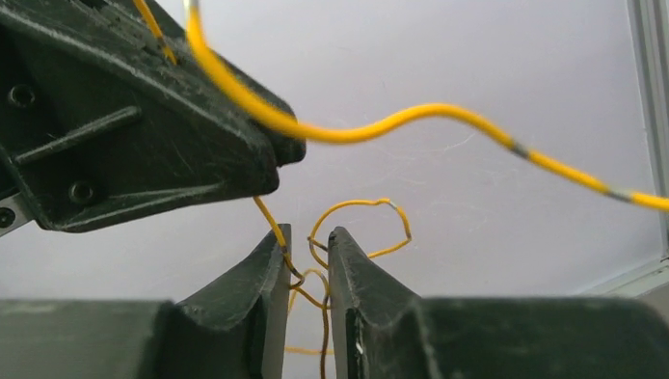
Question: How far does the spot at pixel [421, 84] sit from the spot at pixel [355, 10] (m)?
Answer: Approximately 0.136 m

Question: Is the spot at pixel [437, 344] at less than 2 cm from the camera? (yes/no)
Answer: No

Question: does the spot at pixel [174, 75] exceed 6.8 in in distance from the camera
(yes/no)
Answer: No

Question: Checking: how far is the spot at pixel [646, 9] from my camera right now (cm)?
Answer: Approximately 59.5 cm

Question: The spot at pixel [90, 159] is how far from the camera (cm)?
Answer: Approximately 11.2 cm

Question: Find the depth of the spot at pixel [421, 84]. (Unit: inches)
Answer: Approximately 23.2 in

